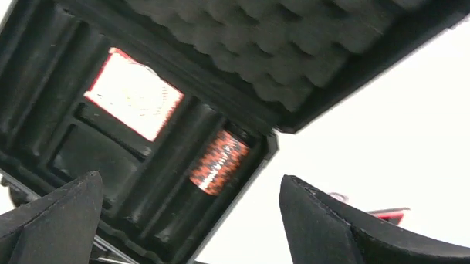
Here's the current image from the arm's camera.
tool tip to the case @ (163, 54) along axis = 0.193 meters
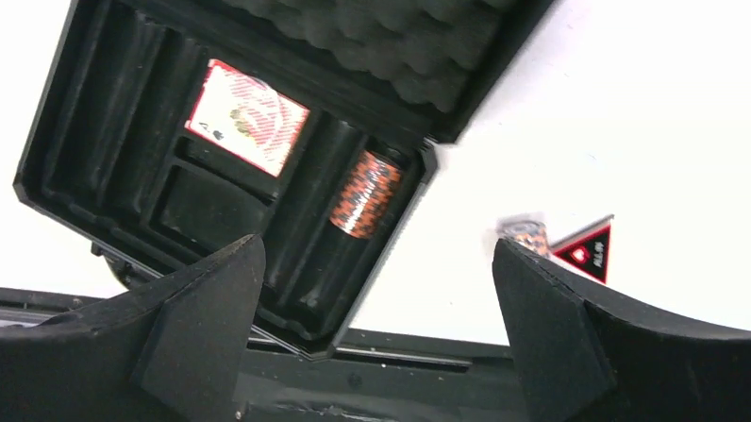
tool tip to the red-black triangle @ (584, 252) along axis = 0.110 meters
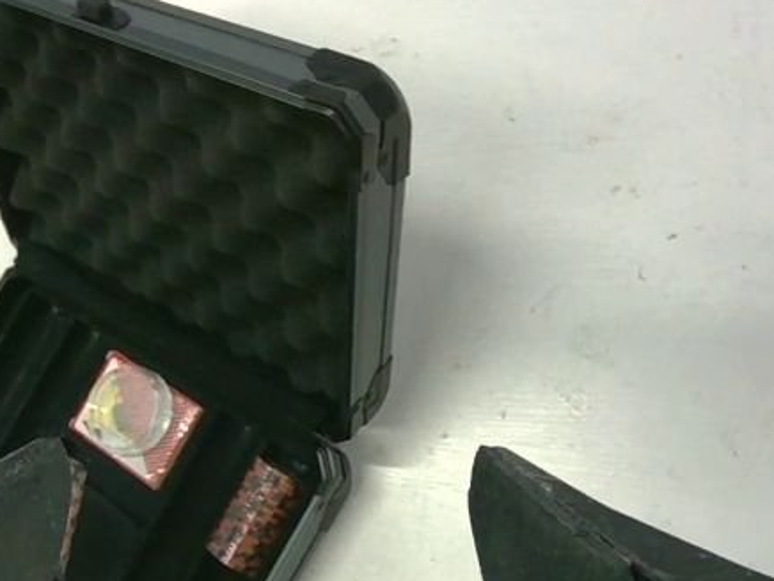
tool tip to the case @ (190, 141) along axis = 0.272 meters
